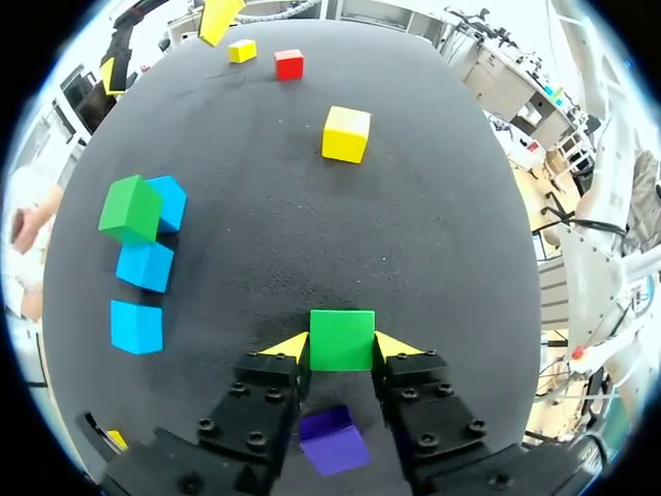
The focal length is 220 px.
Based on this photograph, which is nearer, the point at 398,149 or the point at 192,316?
the point at 192,316

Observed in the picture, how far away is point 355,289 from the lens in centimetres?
13.3

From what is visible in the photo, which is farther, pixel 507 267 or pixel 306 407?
pixel 507 267

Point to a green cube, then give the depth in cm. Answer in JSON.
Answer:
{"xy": [341, 331], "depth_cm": 9.9}

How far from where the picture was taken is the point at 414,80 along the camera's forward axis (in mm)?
223

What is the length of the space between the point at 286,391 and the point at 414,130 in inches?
8.96

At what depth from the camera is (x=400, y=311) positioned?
0.434 feet

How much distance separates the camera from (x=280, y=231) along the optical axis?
0.137 m

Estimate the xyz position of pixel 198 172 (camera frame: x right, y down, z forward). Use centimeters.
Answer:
(-11.6, -6.6, 14.2)

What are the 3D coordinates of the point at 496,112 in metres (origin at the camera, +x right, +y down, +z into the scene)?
(1.281, -1.156, 1.157)

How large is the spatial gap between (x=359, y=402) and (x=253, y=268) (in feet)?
0.355

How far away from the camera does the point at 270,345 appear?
0.116 m

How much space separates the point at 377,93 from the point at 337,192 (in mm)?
152

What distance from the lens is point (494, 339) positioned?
134mm

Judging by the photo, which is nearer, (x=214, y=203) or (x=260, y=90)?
(x=214, y=203)

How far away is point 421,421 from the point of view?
0.150ft

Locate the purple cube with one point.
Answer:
[333, 440]

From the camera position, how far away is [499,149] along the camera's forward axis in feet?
0.673

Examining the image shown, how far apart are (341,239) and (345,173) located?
5.3 cm
